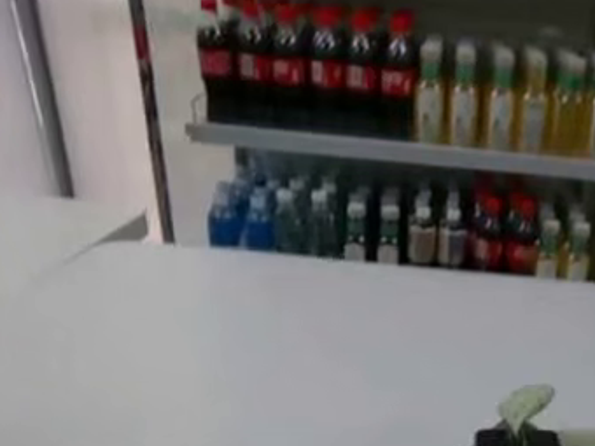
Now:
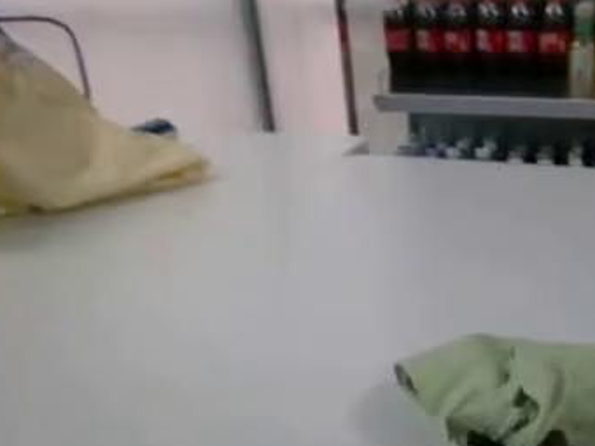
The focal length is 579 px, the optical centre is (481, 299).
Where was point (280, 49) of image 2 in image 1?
[74, 54]
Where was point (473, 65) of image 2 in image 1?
[307, 99]
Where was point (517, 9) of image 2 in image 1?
[357, 42]
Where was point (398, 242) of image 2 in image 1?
[147, 426]
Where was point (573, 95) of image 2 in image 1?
[419, 139]
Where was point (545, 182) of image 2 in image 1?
[380, 295]
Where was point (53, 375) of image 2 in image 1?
out of view
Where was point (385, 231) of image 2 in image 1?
[132, 402]
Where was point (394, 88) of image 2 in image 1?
[212, 117]
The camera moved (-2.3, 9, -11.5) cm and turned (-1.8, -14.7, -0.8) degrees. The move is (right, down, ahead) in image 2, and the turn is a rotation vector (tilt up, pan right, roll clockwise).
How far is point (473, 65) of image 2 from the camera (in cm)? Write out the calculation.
Same point in image 1: (307, 99)
Lens distortion: small
Without the rotation = (307, 99) rotated by (1.8, 14.7, 0.8) degrees = (462, 86)
Shift in y = 86 − 65 = 21 px
Pixels from centre = 86 − 299 = -213 px
Depth = (focal length × move down − pixels from centre × move ahead) ÷ shift = (579 × 9 − (-213) × (-11.5)) ÷ 21 = (5211 − 2449.5) ÷ 21 = 2761.5 ÷ 21 = 131.5 cm
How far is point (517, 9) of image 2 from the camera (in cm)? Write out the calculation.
Same point in image 1: (357, 42)
Lens distortion: small
Without the rotation = (357, 42) rotated by (1.8, 14.7, 0.8) degrees = (510, 25)
Shift in y = 25 − 9 = 16 px
Pixels from centre = 25 − 299 = -274 px
Depth = (focal length × move down − pixels from centre × move ahead) ÷ shift = (579 × 9 − (-274) × (-11.5)) ÷ 16 = (5211 − 3151) ÷ 16 = 2060 ÷ 16 = 128.8 cm
